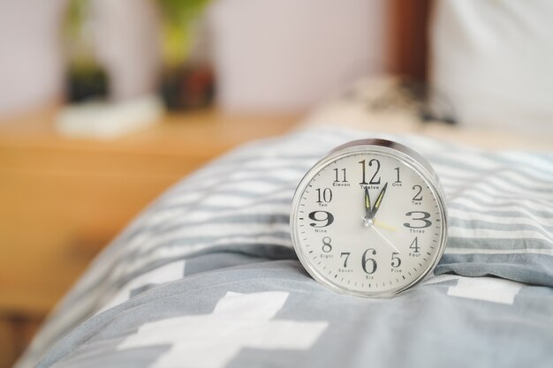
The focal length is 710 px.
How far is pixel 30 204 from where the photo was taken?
1.58m

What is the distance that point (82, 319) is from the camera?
2.77 feet

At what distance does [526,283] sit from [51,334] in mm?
567

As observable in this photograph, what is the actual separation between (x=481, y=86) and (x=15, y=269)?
1099 mm

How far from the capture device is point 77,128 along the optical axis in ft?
5.32

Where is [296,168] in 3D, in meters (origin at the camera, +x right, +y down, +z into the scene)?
(0.02, -0.02, 0.83)

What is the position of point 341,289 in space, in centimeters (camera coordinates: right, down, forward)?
(6, 10, 64)

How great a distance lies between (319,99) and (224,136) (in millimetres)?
379

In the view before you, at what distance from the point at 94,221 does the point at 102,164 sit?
137 mm

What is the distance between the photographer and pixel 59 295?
1.62m

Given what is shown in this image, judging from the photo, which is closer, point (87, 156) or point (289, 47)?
point (87, 156)

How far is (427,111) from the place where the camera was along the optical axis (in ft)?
4.59

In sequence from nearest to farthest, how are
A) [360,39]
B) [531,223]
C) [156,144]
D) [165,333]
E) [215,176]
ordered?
[165,333]
[531,223]
[215,176]
[156,144]
[360,39]

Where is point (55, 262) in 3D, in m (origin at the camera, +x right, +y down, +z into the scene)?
(-0.51, 0.18, 1.61)

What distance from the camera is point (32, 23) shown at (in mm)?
1954

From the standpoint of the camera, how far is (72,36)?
1847 mm

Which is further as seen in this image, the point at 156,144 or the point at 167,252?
the point at 156,144

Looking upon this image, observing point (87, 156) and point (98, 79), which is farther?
point (98, 79)

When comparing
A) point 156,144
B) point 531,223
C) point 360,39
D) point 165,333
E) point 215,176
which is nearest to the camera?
point 165,333

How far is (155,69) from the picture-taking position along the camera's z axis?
198 cm

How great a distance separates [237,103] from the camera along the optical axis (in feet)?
6.26

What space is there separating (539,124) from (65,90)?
51.6 inches

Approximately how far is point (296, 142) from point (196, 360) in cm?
47
